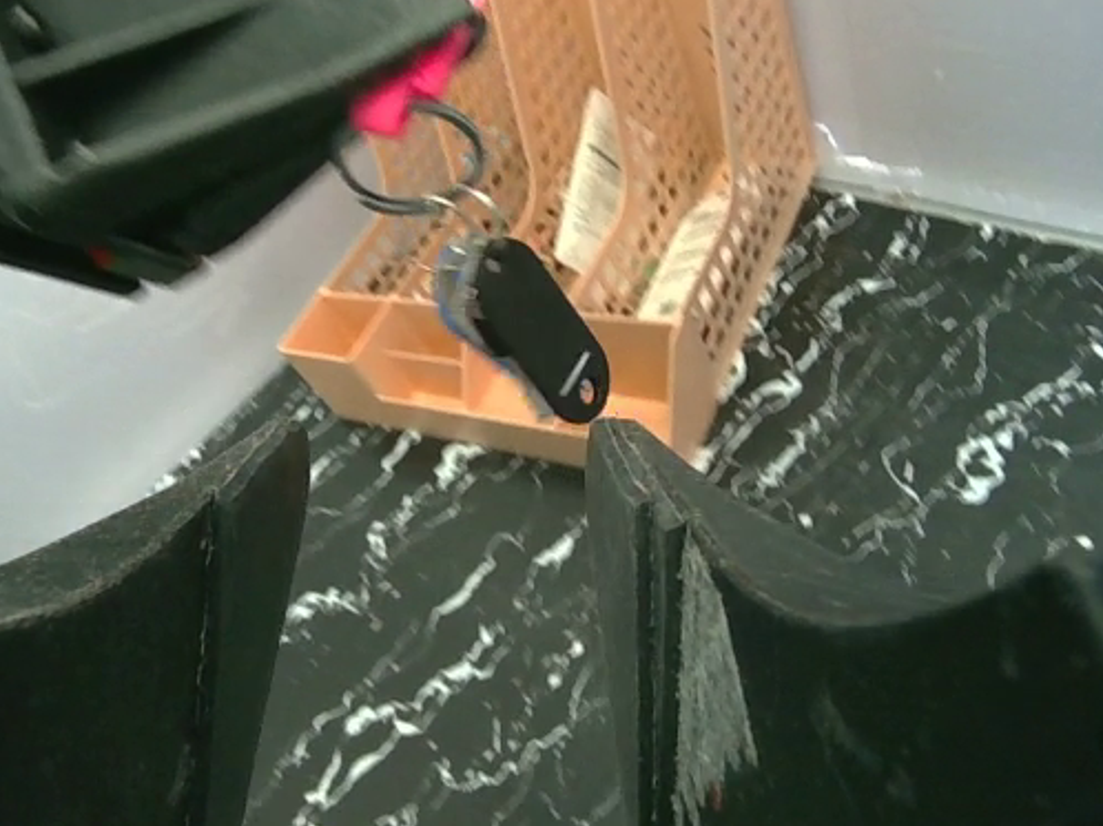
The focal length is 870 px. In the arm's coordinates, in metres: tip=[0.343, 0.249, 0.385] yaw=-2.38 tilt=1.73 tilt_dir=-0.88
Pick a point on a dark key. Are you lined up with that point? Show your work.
Dark key: at (532, 326)
Spot straight below the gripper: below the picture
Gap right in the picture ≈ 0.010 m
Gap up in the picture ≈ 0.047 m
Picture right, in the arm's axes = (cos(yaw), sin(yaw)) = (cos(-2.38), sin(-2.38)) = (-0.724, -0.690)
Picture up, in the arm's axes = (-sin(yaw), cos(yaw)) = (0.690, -0.724)
Move = gap right · picture right + gap up · picture up = 0.010 · (-0.724, -0.690) + 0.047 · (0.690, -0.724) = (0.025, -0.041) m
New position = tip + move = (0.343, 0.249) + (0.025, -0.041) = (0.368, 0.208) m
Length of the move = √(0.025² + (-0.041)²) = 0.048 m
Lined up (within 0.02 m)? 0.048 ≥ 0.02, so no
